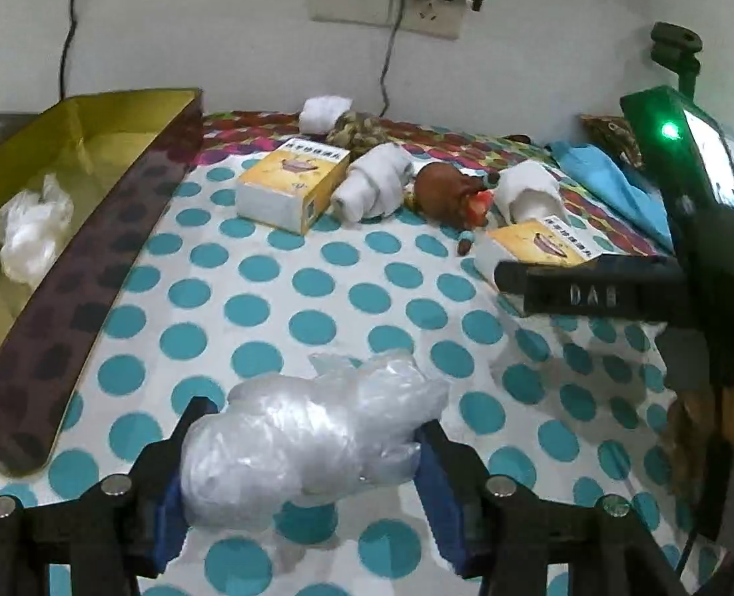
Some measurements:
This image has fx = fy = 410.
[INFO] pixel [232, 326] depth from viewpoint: 20.1 cm
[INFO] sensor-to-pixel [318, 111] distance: 36.6 cm
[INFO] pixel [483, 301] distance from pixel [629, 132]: 41.6 cm
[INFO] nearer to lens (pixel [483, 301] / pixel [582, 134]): Pixel [483, 301]
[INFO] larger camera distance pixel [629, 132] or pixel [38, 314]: Pixel [629, 132]
